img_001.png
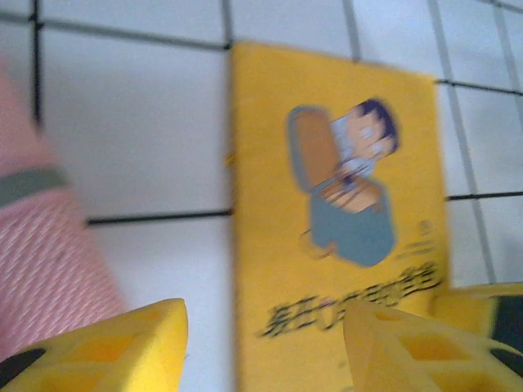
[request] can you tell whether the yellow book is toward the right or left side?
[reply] Right
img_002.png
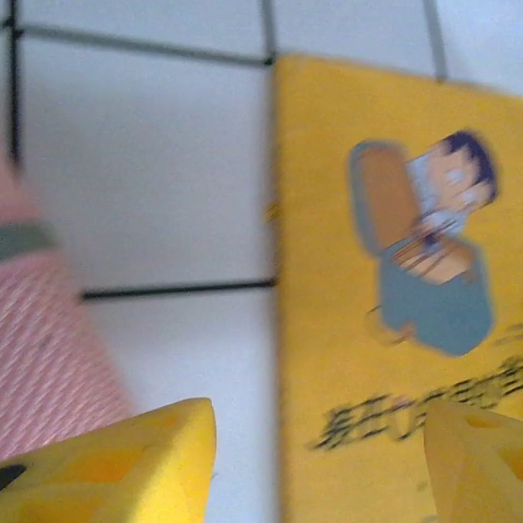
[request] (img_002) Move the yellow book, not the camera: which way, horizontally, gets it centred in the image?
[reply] Left
